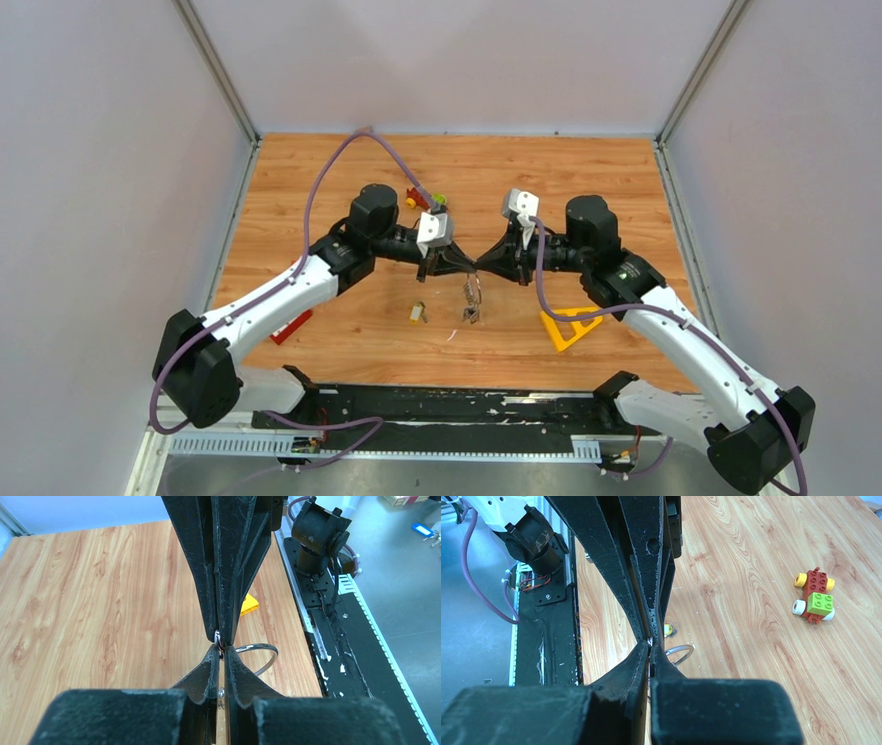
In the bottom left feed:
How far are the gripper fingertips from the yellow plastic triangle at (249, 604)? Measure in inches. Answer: 11.7 in
